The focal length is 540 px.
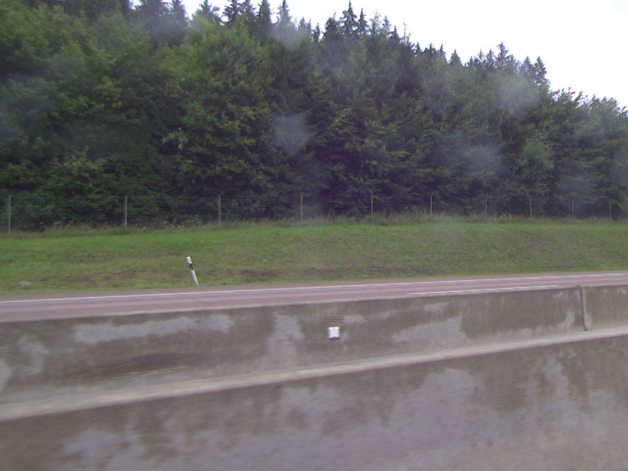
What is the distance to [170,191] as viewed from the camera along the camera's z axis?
111 feet

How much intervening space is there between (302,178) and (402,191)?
26.2 feet

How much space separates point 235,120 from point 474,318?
1138 inches

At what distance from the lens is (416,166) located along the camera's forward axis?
38498mm

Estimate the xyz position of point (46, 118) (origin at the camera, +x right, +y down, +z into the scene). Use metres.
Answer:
(-13.92, -5.92, 30.11)

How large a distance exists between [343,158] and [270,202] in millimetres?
5919

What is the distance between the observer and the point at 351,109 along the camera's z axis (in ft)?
122

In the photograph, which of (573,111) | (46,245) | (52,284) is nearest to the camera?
(52,284)

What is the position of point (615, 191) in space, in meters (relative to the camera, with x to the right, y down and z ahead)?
(27.94, -3.94, 47.85)

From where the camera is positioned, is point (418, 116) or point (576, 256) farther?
point (418, 116)

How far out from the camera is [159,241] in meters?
26.8

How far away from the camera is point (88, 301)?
19.4 feet

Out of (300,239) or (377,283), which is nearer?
(377,283)

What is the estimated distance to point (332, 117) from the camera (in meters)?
35.9

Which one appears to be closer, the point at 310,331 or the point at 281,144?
the point at 310,331

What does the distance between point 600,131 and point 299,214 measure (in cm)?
2983

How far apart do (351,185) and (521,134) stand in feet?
58.7

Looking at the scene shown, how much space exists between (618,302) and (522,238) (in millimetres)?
31004

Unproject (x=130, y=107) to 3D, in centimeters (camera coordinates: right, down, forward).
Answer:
(-1220, -821, 3776)

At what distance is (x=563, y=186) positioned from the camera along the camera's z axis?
4771cm

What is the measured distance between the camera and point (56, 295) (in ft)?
19.1

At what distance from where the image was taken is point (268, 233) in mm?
29165

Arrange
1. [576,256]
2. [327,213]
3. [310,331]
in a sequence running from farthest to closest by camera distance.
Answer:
1. [327,213]
2. [576,256]
3. [310,331]
